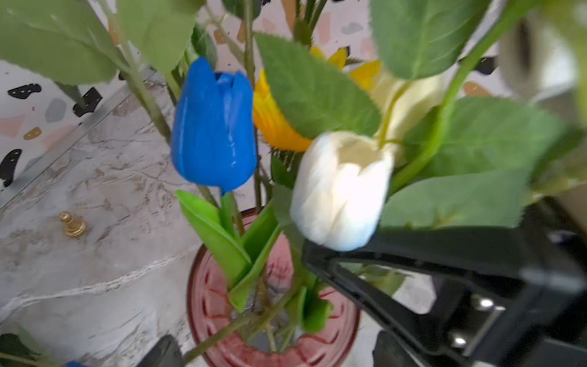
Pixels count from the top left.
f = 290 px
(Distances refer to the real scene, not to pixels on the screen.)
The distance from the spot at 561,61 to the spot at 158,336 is thirty-nine centimetres.
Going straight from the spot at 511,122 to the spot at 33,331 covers forty-six centimetres.
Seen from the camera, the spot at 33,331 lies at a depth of thirty-one centimetres.
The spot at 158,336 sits thirty-three centimetres from the camera.
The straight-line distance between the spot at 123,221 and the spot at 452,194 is forty-one centimetres.
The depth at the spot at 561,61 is nine centimetres.
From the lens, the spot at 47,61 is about ten centimetres away.
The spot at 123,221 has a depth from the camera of forty centimetres.
